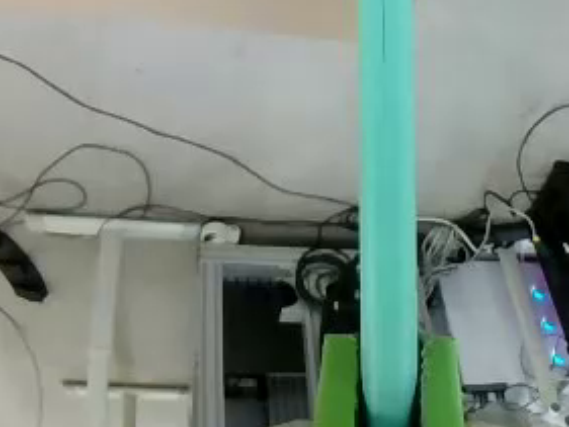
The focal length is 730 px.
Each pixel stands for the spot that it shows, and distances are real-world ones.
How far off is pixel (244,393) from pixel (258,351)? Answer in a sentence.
Pixel (258,351) and pixel (244,393) are 0.14m apart.
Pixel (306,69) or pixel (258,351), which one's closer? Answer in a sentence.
Pixel (258,351) and pixel (306,69) differ in depth, and the closer of them is pixel (306,69).
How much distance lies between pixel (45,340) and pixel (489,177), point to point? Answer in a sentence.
The distance of pixel (45,340) from pixel (489,177) is about 1.60m.
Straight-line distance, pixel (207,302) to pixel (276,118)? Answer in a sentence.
Between pixel (207,302) and pixel (276,118), the distance is 0.50m.
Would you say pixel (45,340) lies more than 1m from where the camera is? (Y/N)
Y
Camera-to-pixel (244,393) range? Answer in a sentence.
Pixel (244,393) has a depth from the camera of 2.02m.
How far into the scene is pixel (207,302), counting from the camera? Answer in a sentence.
The distance from the camera to pixel (207,302) is 1.88m.
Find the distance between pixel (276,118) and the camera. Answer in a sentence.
The z-distance from the camera to pixel (276,118) is 1.76m.
